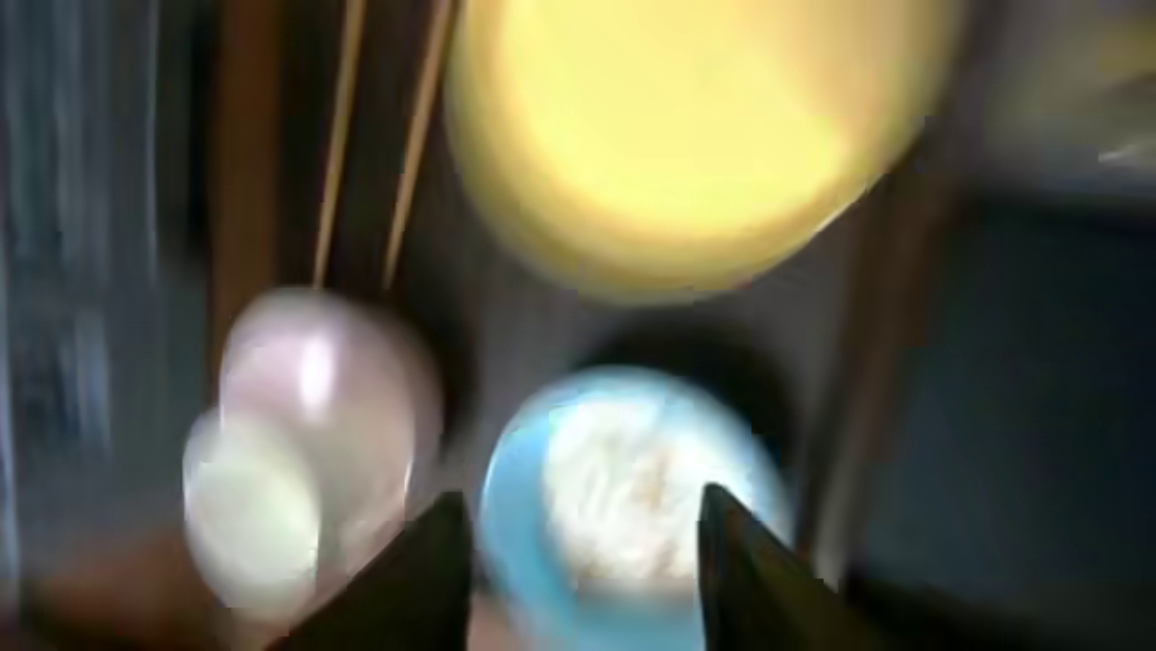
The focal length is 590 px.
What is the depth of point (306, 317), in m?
0.284
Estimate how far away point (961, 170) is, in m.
0.212
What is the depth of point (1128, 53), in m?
0.192
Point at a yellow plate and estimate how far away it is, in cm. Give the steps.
Location: (696, 127)
Opposite edges: (454, 151), (902, 151)
Span in the image = 902 - 454 = 448 px
True span ≈ 19.4 cm
Distance from the camera = focal length × true span / span in the image = 590 × 19.4 / 448 = 25.5 cm
